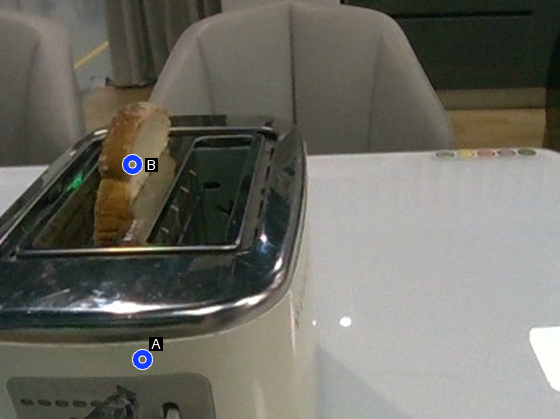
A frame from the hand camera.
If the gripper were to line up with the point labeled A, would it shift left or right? left
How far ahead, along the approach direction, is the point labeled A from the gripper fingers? around 12.0 cm
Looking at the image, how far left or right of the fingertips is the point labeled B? 10.5 cm to the left
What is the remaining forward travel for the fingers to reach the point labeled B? around 22.9 cm
